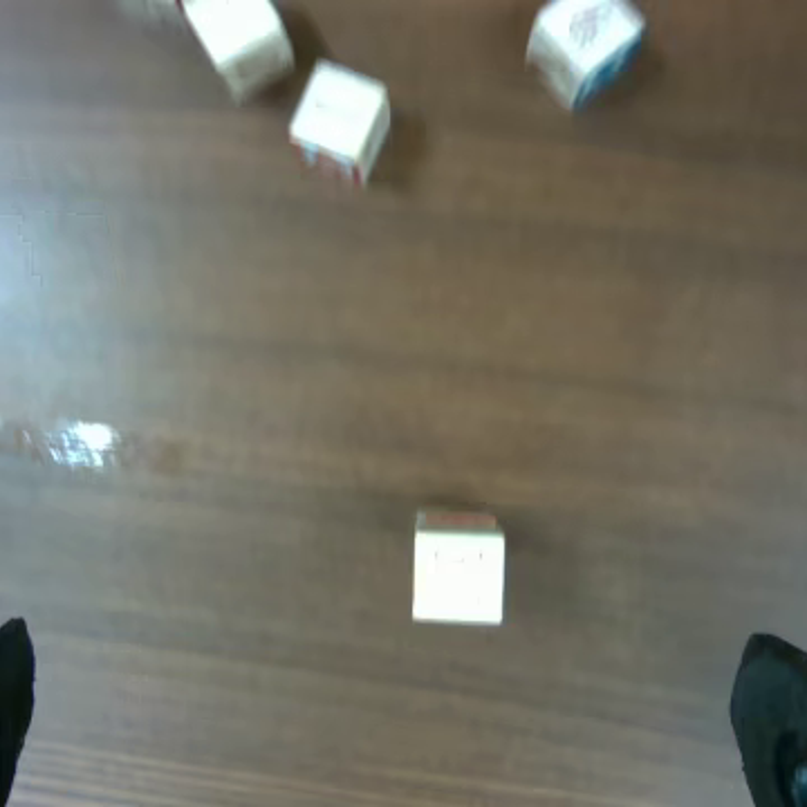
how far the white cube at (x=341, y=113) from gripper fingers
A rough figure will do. 24 cm
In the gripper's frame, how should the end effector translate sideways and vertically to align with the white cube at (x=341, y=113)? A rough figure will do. left 2 cm, up 6 cm
